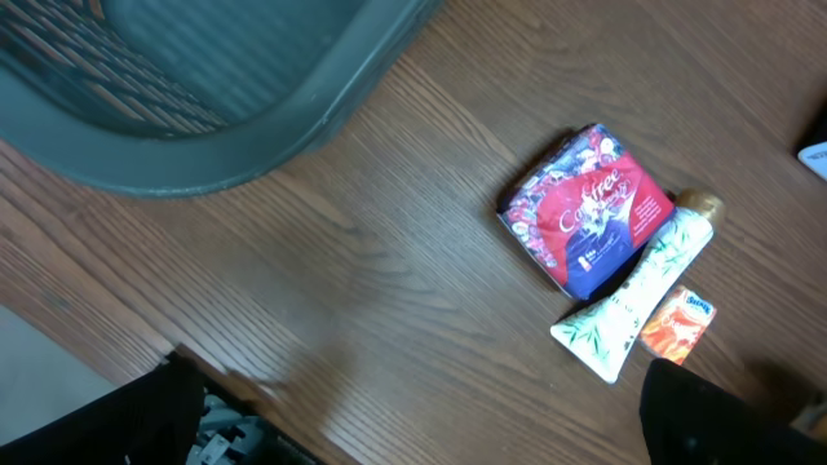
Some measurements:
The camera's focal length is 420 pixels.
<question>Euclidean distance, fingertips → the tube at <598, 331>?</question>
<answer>Looks like 36.1 centimetres.</answer>
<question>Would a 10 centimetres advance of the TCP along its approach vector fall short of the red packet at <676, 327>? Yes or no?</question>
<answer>Yes.</answer>
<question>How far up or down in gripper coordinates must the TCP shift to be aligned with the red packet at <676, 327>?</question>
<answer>Shift 20.2 centimetres down.</answer>
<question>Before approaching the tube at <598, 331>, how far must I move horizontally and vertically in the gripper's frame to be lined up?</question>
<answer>The gripper should go 17.7 centimetres right and 19.0 centimetres down.</answer>
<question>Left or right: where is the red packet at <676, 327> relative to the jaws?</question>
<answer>Easy: right.</answer>
